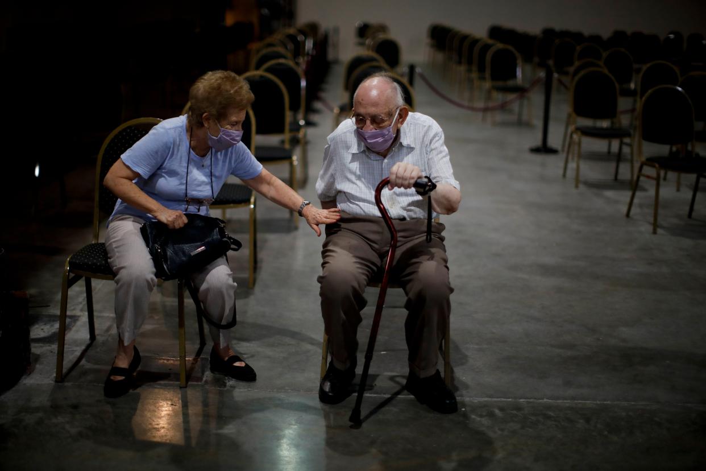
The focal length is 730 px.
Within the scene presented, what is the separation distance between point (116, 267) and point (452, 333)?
143 cm

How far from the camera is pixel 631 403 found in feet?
8.45

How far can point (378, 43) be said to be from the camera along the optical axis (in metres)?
9.84

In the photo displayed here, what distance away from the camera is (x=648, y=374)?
9.18 feet

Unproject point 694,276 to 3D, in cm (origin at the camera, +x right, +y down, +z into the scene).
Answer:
(181, 22, 389)

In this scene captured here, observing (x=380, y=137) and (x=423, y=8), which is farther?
(x=423, y=8)

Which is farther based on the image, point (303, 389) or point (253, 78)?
point (253, 78)

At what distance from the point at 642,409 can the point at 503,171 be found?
4018 millimetres

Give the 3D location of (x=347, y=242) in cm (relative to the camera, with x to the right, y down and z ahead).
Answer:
(-2, 2, 260)

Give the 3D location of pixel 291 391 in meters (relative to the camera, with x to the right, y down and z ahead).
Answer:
(-0.22, 0.55, 2.62)

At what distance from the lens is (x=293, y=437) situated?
91.3 inches

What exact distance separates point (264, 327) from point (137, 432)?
3.02 ft

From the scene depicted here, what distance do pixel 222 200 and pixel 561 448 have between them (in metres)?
2.04

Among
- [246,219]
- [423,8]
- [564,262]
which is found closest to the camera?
[564,262]

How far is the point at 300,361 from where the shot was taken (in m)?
2.85

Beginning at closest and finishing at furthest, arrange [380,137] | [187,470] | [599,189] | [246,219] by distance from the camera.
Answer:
1. [187,470]
2. [380,137]
3. [246,219]
4. [599,189]

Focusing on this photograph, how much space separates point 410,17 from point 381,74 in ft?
50.2

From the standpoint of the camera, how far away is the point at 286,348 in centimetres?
296

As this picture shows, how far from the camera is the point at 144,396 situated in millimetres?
2549

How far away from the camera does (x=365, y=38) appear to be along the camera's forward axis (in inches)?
604

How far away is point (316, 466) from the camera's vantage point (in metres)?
2.17

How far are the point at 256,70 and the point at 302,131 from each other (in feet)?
2.77

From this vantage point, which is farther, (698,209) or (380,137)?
(698,209)
